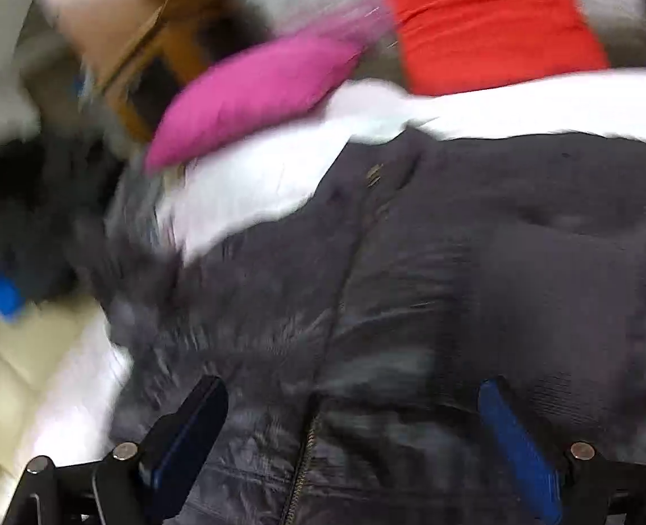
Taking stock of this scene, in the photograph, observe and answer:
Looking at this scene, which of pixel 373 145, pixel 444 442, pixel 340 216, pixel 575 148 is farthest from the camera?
pixel 373 145

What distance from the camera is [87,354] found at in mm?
514

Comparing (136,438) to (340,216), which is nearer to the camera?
(136,438)

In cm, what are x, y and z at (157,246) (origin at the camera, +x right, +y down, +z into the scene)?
(-31.9, -3.3, 62.0)

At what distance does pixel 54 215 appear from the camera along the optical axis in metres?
0.531

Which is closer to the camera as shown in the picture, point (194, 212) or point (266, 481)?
point (266, 481)

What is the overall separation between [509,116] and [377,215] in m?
0.231

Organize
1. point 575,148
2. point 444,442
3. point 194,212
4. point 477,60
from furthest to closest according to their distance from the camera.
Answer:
point 194,212 > point 477,60 > point 575,148 > point 444,442

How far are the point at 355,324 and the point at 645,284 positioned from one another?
175 millimetres

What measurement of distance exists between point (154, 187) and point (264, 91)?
1.028 ft

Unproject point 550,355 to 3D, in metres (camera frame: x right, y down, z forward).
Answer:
(0.107, 0.044, 0.136)

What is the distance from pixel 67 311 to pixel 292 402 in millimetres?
600

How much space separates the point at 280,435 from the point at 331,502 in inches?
2.17

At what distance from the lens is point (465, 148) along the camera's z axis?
0.303m

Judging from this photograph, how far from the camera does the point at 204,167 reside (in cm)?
59.2

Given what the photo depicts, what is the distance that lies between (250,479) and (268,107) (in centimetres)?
44.2

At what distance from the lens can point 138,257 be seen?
1.765ft

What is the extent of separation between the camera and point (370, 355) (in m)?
0.196

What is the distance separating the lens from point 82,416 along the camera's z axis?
373 millimetres

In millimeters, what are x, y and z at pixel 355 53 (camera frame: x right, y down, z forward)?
(59, -426, 620)

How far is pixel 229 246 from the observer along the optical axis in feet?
1.317

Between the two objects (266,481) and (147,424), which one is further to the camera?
(147,424)

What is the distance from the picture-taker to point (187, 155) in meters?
0.571
